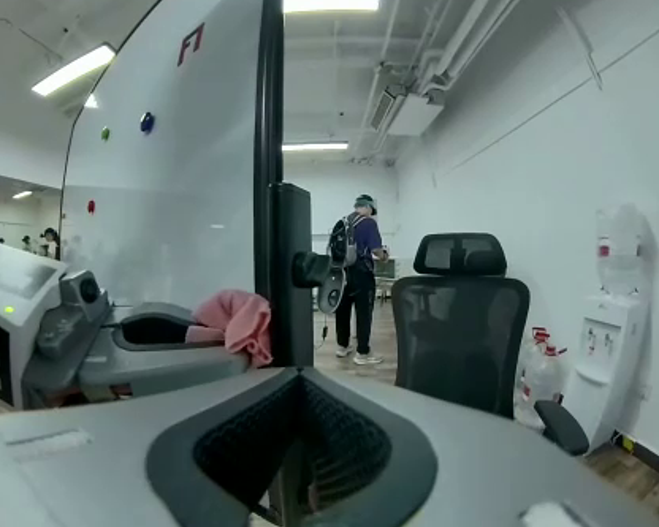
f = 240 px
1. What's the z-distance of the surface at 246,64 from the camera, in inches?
Depth: 6.6 inches.
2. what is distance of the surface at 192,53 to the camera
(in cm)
19.8 centimeters or so.
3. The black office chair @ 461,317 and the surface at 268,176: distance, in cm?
That's roughly 98.1 centimeters.
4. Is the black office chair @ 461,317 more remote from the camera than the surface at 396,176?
no
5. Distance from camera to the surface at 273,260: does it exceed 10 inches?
no
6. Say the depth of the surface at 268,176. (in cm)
I'd estimate 15.9 centimeters.
